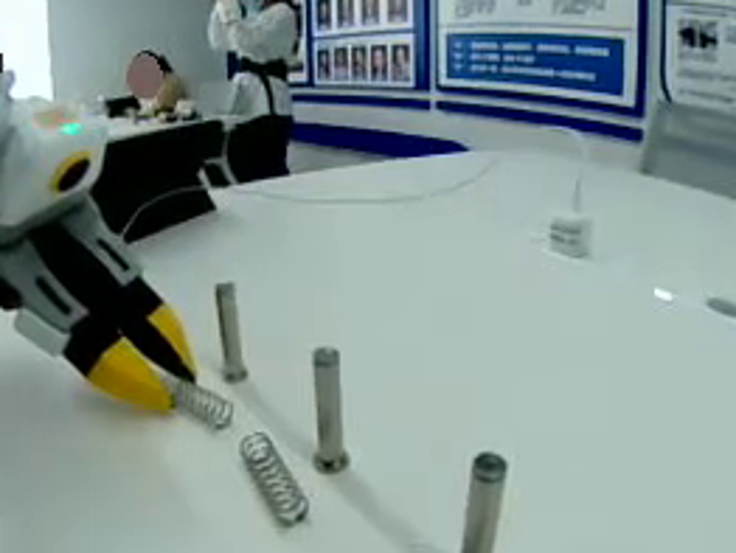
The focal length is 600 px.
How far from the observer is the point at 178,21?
4.422 m

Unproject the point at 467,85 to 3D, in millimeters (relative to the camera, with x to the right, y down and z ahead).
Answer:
(494, -961, 2824)

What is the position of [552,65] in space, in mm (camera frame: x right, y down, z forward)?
(801, -942, 2405)

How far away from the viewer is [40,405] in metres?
0.309

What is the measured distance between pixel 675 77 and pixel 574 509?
2228 millimetres

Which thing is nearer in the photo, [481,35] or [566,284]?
[566,284]

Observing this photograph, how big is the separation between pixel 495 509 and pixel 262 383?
0.620ft

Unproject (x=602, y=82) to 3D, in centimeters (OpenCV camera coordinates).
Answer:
(96.4, -82.6, 223.6)

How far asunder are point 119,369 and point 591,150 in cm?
242.9

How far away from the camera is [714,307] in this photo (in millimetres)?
443

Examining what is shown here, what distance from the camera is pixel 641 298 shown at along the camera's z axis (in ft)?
1.504

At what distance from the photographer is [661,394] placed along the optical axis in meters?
0.318

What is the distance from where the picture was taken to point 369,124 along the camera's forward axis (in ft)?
11.506

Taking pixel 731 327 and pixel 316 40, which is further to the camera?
pixel 316 40

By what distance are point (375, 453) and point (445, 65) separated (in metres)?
2.918

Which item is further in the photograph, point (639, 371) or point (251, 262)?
point (251, 262)

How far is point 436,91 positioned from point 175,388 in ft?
9.588

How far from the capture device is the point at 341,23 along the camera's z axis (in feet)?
11.337

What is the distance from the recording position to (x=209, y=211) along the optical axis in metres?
0.740

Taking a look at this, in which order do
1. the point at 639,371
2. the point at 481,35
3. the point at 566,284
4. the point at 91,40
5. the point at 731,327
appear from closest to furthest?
the point at 639,371
the point at 731,327
the point at 566,284
the point at 481,35
the point at 91,40

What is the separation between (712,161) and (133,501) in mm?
2010

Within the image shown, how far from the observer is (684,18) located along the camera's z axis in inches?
72.97

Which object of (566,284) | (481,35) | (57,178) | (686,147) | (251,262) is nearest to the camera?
(57,178)
